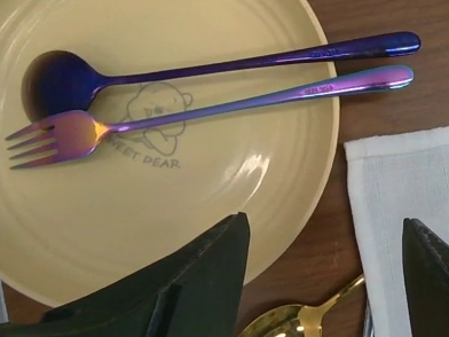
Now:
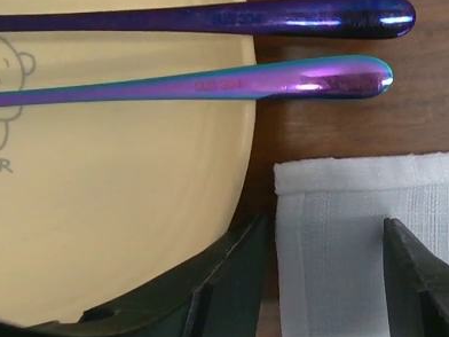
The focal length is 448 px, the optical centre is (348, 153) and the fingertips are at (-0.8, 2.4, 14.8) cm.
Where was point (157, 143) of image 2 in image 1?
[271, 136]
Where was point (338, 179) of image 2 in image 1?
[382, 148]
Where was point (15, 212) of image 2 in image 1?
[182, 193]
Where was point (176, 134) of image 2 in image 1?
[284, 128]
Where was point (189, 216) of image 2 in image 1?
[300, 174]
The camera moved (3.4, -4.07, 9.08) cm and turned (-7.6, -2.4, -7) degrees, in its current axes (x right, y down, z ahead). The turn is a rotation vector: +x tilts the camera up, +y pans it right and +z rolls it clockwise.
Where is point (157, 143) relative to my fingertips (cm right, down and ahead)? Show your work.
Same point in image 1: (271, 136)
Lens distortion: small
With the camera's turn undone = (271, 136) rotated by (7.6, 2.4, 7) degrees = (295, 68)
Disparity in x = 295 - 157 = 138 px
Pixels from centre = 295 - 348 = -53 px
Depth = (focal length × move right - pixels from centre × move ahead) / disparity = (448 × 3.4 - (-53) × 9.08) / 138 = (1523.2 - (-481.24)) / 138 = 2004.44 / 138 = 14.5 cm
Right of the camera = (x - centre x) × depth / focal length = (157 - 348) × 14.5 / 448 = -6.2 cm
Down from the camera = (y - centre y) × depth / focal length = (143 - 153) × 14.5 / 448 = -0.3 cm
Offset = (right, down, depth) - fingertips = (-6.2, -0.3, 14.5) - (-0.8, 2.4, 14.8) = (-5.4, -2.7, -0.3) cm
Between the fingers? no
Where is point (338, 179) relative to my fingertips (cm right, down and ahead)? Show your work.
Same point in image 1: (382, 148)
Lens distortion: small
With the camera's turn undone = (382, 148) rotated by (7.6, 2.4, 7) degrees = (405, 94)
Disparity in y = 94 - 179 = -85 px
Pixels from centre = 94 - 153 = -59 px
Depth = (focal length × move down - pixels from centre × move ahead) / disparity = (448 × (-4.07) - (-59) × 9.08) / (-85) = (-1823.36 - (-535.72)) / (-85) = -1287.64 / (-85) = 15.1 cm
Right of the camera = (x - centre x) × depth / focal length = (338 - 348) × 15.1 / 448 = -0.3 cm
Down from the camera = (y - centre y) × depth / focal length = (179 - 153) × 15.1 / 448 = 0.9 cm
Offset = (right, down, depth) - fingertips = (-0.3, 0.9, 15.1) - (-0.8, 2.4, 14.8) = (0.5, -1.5, 0.3) cm
Between the fingers? maybe
